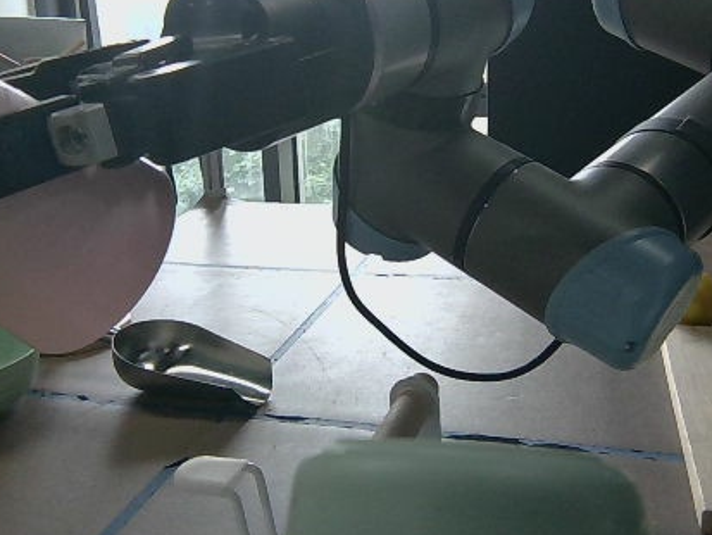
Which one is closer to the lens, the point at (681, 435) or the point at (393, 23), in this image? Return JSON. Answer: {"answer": "point at (393, 23)"}
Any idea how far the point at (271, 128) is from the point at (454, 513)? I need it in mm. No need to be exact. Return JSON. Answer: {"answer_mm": 203}
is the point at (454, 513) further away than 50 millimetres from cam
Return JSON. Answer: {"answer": true}
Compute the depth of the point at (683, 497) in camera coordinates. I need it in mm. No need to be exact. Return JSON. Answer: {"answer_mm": 542}
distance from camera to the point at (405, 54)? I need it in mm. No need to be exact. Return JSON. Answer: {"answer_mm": 330}
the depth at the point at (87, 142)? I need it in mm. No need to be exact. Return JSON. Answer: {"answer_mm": 245}
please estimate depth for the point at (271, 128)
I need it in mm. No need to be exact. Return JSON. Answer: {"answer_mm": 284}
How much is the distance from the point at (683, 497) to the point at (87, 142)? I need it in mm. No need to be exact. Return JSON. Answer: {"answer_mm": 466}
